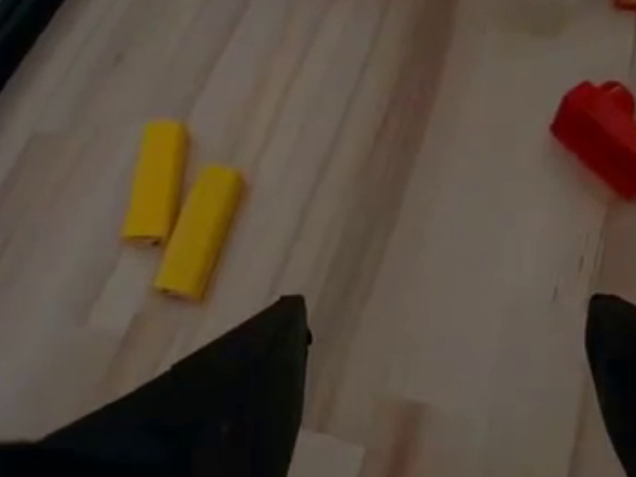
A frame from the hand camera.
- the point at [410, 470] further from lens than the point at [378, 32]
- No
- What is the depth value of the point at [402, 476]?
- Approximately 27.4 cm
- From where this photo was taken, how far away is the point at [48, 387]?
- Approximately 32.2 cm
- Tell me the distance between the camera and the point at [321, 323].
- Approximately 31.0 cm
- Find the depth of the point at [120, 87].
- Approximately 40.0 cm
